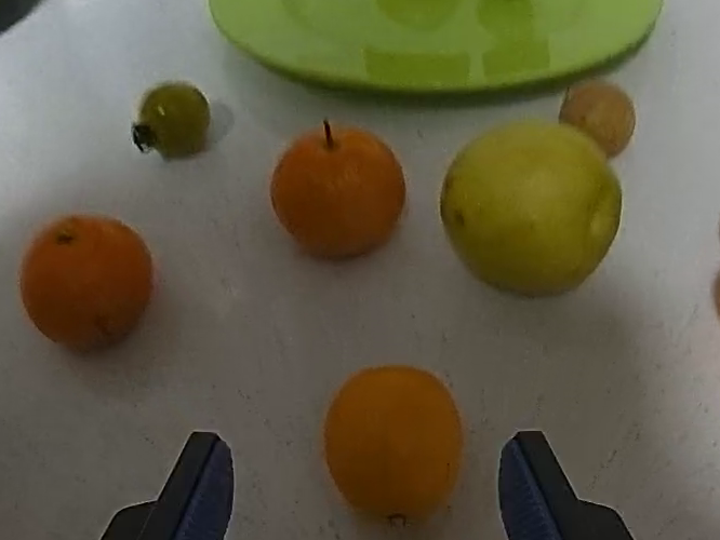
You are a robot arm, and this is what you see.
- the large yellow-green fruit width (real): 5.0 centimeters
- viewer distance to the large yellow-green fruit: 16.9 centimeters
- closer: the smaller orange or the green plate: the smaller orange
